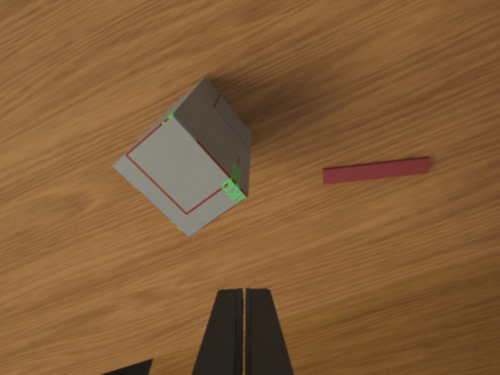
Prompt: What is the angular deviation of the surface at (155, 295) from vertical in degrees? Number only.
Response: 90

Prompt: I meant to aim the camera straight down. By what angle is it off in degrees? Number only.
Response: 27

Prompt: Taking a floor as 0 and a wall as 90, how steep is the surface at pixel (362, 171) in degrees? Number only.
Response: 0

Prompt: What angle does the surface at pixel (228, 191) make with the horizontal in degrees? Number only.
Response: 0

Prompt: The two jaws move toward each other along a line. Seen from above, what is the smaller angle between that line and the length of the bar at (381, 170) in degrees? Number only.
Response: 6

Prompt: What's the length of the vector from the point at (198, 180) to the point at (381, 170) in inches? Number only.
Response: 7

